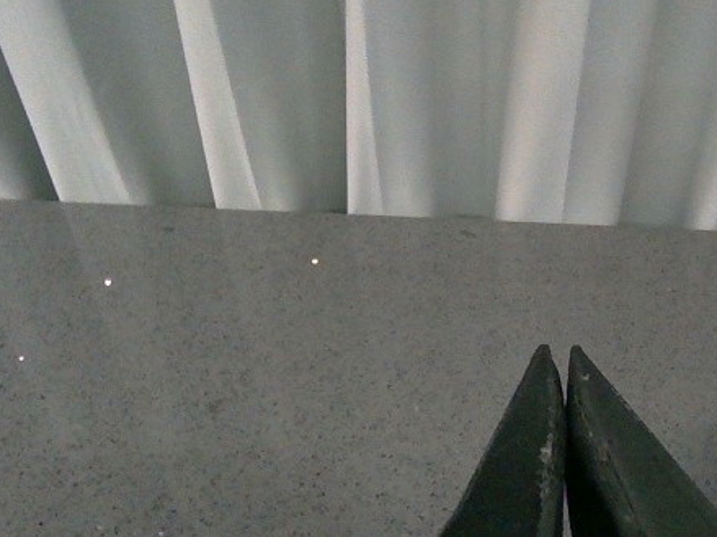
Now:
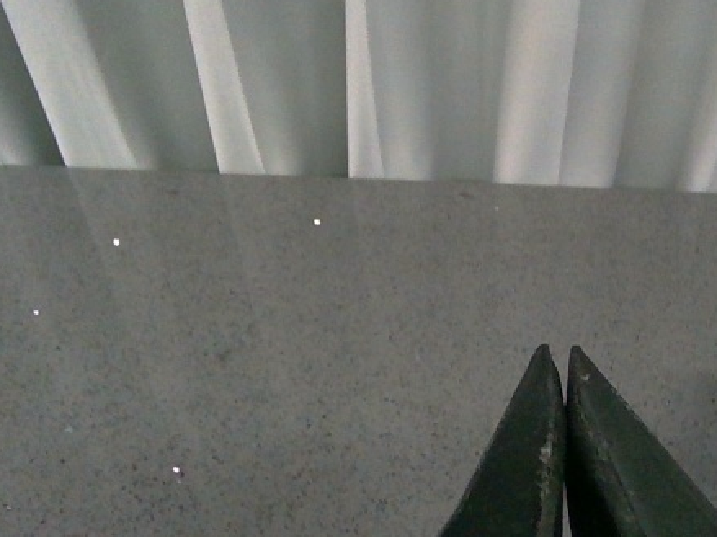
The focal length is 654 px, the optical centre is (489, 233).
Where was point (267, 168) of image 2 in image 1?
[264, 205]
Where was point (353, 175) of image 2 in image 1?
[352, 211]
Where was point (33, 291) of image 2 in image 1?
[19, 335]
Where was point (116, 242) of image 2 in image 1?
[108, 282]
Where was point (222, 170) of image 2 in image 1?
[219, 206]
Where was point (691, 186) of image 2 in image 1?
[698, 225]
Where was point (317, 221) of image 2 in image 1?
[315, 260]
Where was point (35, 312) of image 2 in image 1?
[20, 358]
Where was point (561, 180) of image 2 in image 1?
[565, 217]
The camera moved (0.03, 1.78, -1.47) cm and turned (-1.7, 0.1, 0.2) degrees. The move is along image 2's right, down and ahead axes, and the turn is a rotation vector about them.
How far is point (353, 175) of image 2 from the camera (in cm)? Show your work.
In image 1: (352, 211)
Lens distortion: small
With the camera's turn undone = (352, 211) rotated by (1.7, -0.1, -0.2) degrees = (351, 192)
Disparity in y = 192 − 175 = 17 px
Pixels from centre = 192 − 233 = -41 px
Depth = (focal length × move down − pixels from centre × move ahead) ÷ disparity = (654 × 1.78 − (-41) × (-1.47)) ÷ 17 = (1164.12 − 60.27) ÷ 17 = 1103.85 ÷ 17 = 64.9 cm
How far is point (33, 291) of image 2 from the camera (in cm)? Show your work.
In image 1: (19, 335)
Lens distortion: small
With the camera's turn undone = (19, 335) rotated by (1.7, -0.1, -0.2) degrees = (20, 317)
Disparity in y = 317 − 291 = 26 px
Pixels from centre = 317 − 233 = 84 px
Depth = (focal length × move down − pixels from centre × move ahead) ÷ disparity = (654 × 1.78 − 84 × (-1.47)) ÷ 26 = (1164.12 − (-123.48)) ÷ 26 = 1287.6 ÷ 26 = 49.5 cm
